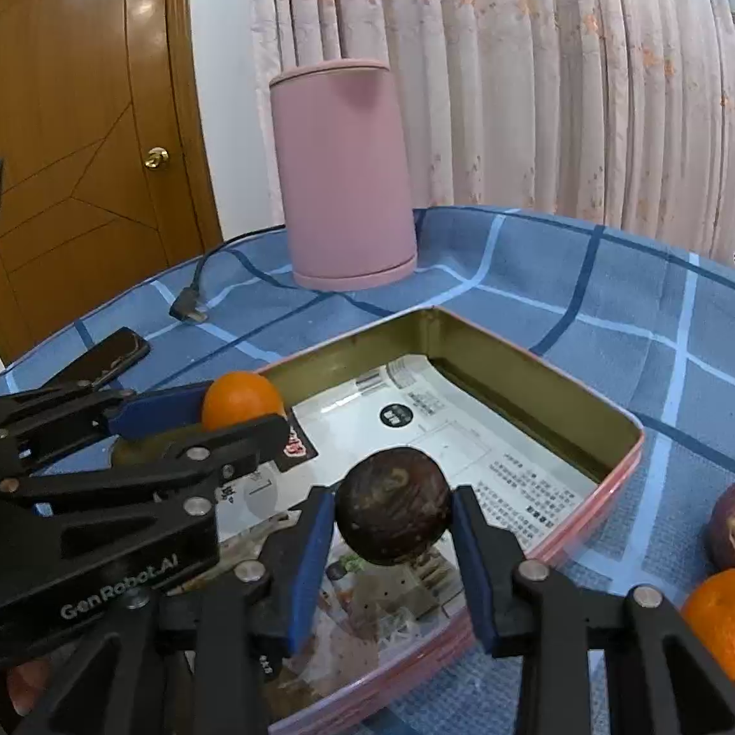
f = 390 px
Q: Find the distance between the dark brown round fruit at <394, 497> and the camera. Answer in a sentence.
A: The scene depth at the dark brown round fruit at <394, 497> is 11.3 centimetres.
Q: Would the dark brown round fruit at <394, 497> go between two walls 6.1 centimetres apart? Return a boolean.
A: True
